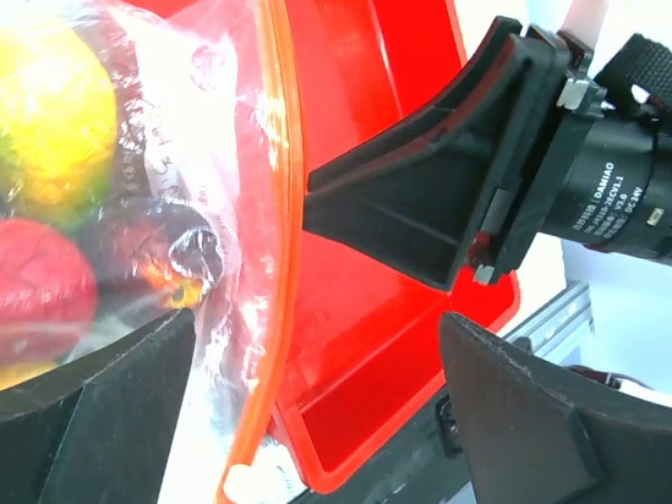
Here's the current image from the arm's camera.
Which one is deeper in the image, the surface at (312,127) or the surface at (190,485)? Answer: The surface at (312,127).
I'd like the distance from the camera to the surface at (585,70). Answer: 6.7 in.
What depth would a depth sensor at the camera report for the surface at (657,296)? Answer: 27.3 in.
